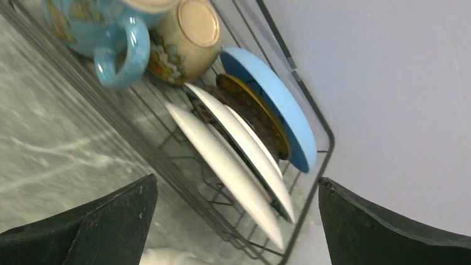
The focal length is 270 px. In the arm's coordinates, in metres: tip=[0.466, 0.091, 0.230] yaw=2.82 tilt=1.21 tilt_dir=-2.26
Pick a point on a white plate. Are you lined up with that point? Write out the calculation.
White plate: at (236, 180)
Where the gripper would land, going straight down: (107, 193)
Offset right in the image: about 0.058 m
Offset up in the image: about 0.010 m
Image right, in the arm's axes = (cos(yaw), sin(yaw)) = (cos(2.82), sin(2.82)) = (-0.949, 0.316)
Image up, in the arm's axes = (-sin(yaw), cos(yaw)) = (-0.316, -0.949)
Move = offset right * image right + offset up * image up = 0.058 * (-0.949, 0.316) + 0.010 * (-0.316, -0.949) = (-0.058, 0.009) m
Goal = tip + move = (0.466, 0.091) + (-0.058, 0.009) = (0.408, 0.100) m
Distance to move = sqrt((-0.058)^2 + 0.009^2) = 0.059 m
Lined up (within 0.02 m)? 0.059 >= 0.02, so no
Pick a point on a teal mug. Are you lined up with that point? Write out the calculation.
Teal mug: at (101, 26)
Where the gripper would land, going straight down: (107, 193)
Offset right in the image: about -0.047 m
Offset up in the image: about 0.136 m
Image right, in the arm's axes = (cos(yaw), sin(yaw)) = (cos(2.82), sin(2.82)) = (-0.949, 0.316)
Image up, in the arm's axes = (-sin(yaw), cos(yaw)) = (-0.316, -0.949)
Move = offset right * image right + offset up * image up = -0.047 * (-0.949, 0.316) + 0.136 * (-0.316, -0.949) = (0.002, -0.144) m
Goal = tip + move = (0.466, 0.091) + (0.002, -0.144) = (0.468, -0.053) m
Distance to move = sqrt(0.002^2 + (-0.144)^2) = 0.144 m
Lined up (within 0.02 m)? 0.144 >= 0.02, so no
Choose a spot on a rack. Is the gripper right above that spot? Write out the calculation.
Rack: at (201, 191)
Where the gripper would land, going straight down: (107, 193)
Offset right in the image: about 0.130 m
Offset up in the image: about 0.008 m
Image right, in the arm's axes = (cos(yaw), sin(yaw)) = (cos(2.82), sin(2.82)) = (-0.949, 0.316)
Image up, in the arm's axes = (-sin(yaw), cos(yaw)) = (-0.316, -0.949)
Move = offset right * image right + offset up * image up = 0.130 * (-0.949, 0.316) + 0.008 * (-0.316, -0.949) = (-0.126, 0.033) m
Goal = tip + move = (0.466, 0.091) + (-0.126, 0.033) = (0.340, 0.124) m
Distance to move = sqrt((-0.126)^2 + 0.033^2) = 0.130 m
Lined up (within 0.02 m)? 0.130 >= 0.02, so no
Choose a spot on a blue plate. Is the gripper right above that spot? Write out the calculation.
Blue plate: at (244, 66)
Where the gripper would land, going straight down: (107, 193)
Offset right in the image: about 0.081 m
Offset up in the image: about 0.131 m
Image right, in the arm's axes = (cos(yaw), sin(yaw)) = (cos(2.82), sin(2.82)) = (-0.949, 0.316)
Image up, in the arm's axes = (-sin(yaw), cos(yaw)) = (-0.316, -0.949)
Move = offset right * image right + offset up * image up = 0.081 * (-0.949, 0.316) + 0.131 * (-0.316, -0.949) = (-0.118, -0.099) m
Goal = tip + move = (0.466, 0.091) + (-0.118, -0.099) = (0.348, -0.008) m
Distance to move = sqrt((-0.118)^2 + (-0.099)^2) = 0.154 m
Lined up (within 0.02 m)? 0.154 >= 0.02, so no
